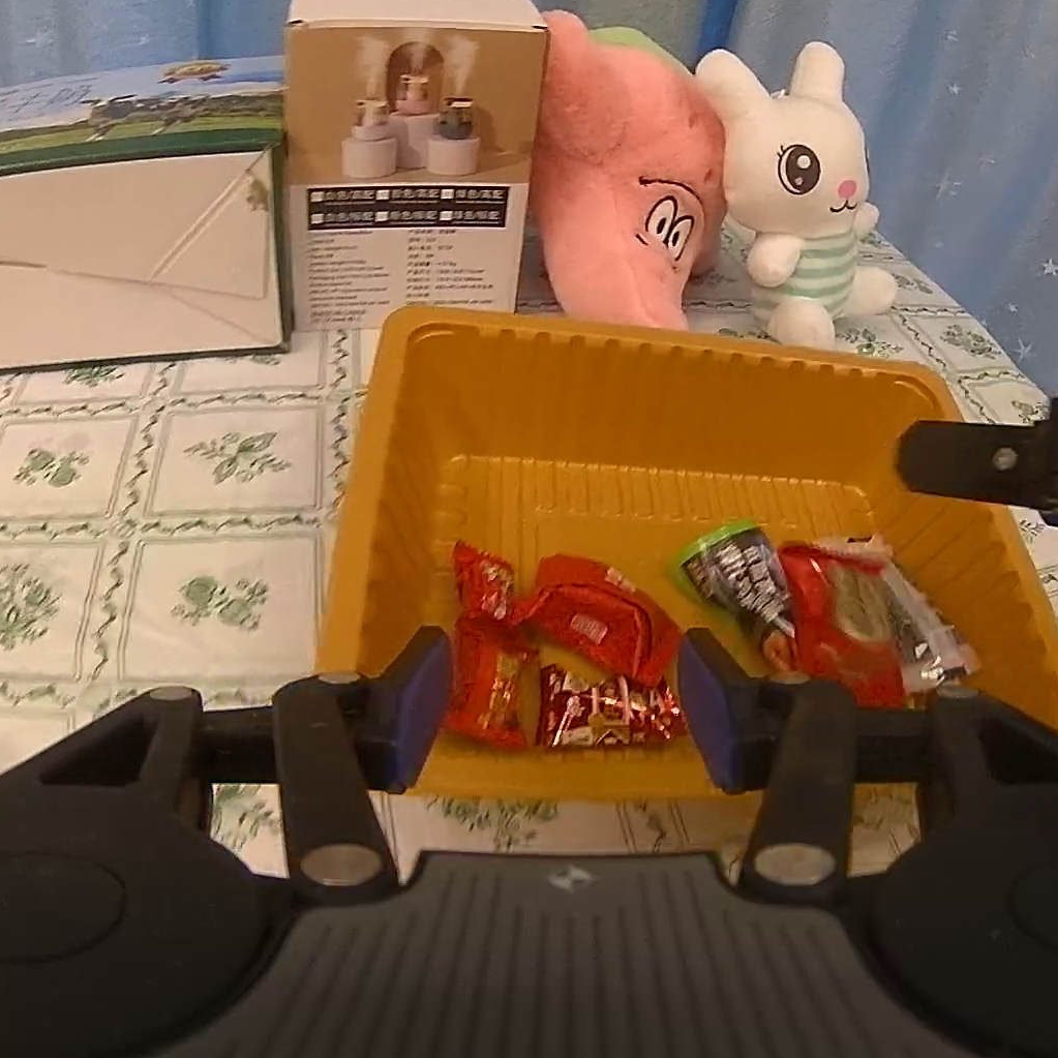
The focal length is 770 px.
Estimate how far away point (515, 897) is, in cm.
5.7
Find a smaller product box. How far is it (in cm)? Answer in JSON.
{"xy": [413, 94], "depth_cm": 34.7}
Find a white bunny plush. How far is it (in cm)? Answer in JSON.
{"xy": [797, 178], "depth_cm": 40.5}
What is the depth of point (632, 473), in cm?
36.5
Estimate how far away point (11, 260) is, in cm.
31.9
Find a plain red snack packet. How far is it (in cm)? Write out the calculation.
Pixel: (579, 603)
Opposite edges: (580, 655), (626, 577)
Size in pixels = √((626 − 580)² + (655 − 577)²) = 91 px
Physical size ≈ 3.4 cm
Distance from the camera = focal length × physical size / size in pixels = 770 × 3.4 / 91 = 28.8 cm
